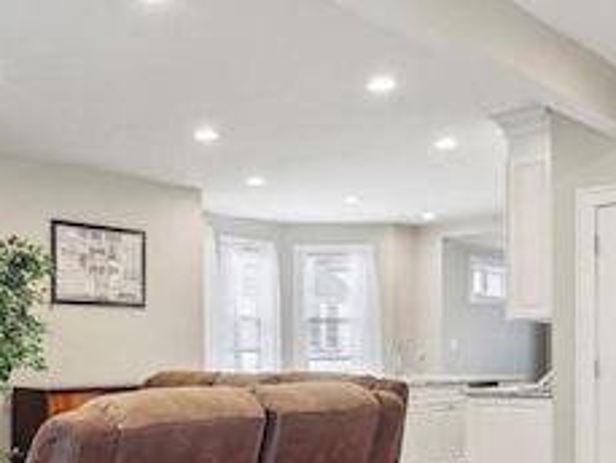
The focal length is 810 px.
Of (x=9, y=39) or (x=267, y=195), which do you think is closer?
(x=9, y=39)

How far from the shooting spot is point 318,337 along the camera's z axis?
956cm

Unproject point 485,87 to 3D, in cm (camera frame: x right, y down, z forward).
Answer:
(98, -79, 505)

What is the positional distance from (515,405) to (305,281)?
443 cm

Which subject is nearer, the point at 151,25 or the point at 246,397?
the point at 246,397

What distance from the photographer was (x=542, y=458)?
528 centimetres

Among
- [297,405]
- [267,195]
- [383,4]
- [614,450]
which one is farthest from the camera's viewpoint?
[267,195]

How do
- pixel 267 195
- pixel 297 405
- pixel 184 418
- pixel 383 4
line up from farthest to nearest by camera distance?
pixel 267 195, pixel 383 4, pixel 297 405, pixel 184 418

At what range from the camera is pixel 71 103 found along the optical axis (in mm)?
5038

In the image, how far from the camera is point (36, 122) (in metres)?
5.40

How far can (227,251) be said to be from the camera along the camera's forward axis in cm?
901

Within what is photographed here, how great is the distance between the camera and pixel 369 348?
9.52 m

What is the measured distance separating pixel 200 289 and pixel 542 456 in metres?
3.52

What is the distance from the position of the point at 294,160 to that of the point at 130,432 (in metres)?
4.75

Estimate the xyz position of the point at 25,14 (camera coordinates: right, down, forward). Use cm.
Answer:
(-130, -97, 374)

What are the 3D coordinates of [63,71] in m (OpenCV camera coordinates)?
(-1.35, -0.86, 4.47)

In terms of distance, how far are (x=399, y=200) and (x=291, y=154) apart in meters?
2.16

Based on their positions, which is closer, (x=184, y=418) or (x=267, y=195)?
(x=184, y=418)

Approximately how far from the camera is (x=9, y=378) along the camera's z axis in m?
5.53

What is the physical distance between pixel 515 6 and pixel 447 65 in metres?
0.63

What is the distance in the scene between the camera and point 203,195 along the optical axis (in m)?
7.91

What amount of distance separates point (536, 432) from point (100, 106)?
3.45 metres

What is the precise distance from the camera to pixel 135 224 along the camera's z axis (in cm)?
709
